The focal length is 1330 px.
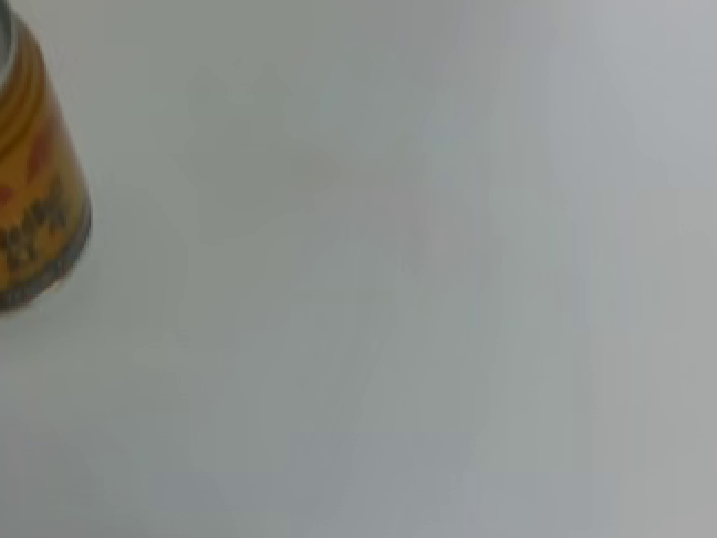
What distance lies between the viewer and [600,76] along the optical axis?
1.380ft

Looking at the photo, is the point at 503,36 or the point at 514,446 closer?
the point at 514,446

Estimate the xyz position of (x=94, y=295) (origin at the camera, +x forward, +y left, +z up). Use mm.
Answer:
(382, 76, -8)

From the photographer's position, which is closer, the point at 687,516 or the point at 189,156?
the point at 687,516

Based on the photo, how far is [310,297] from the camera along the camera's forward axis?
382 mm

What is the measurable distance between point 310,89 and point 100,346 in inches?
4.18

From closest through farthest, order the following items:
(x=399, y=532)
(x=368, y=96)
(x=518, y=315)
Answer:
(x=399, y=532)
(x=518, y=315)
(x=368, y=96)

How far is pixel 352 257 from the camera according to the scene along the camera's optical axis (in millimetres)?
389

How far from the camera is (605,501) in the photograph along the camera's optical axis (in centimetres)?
35.5

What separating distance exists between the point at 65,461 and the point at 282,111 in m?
0.128

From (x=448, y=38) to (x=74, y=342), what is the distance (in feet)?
0.501

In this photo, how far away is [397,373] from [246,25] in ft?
0.427

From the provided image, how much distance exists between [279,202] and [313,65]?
5.1 centimetres

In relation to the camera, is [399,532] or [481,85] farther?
[481,85]

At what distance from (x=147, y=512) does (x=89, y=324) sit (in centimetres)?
5.9

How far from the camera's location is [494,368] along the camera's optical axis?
1.223 ft

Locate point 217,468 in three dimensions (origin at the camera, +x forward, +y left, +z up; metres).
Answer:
(0.358, 0.038, -0.054)

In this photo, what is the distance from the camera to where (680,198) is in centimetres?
40.0

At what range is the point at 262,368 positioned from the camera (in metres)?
0.372

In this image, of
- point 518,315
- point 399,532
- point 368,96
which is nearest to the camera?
point 399,532

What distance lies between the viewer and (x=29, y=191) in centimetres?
34.0

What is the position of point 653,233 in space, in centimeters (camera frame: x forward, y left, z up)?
(39.4, -8.6, 1.0)

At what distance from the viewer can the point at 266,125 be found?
0.411 m
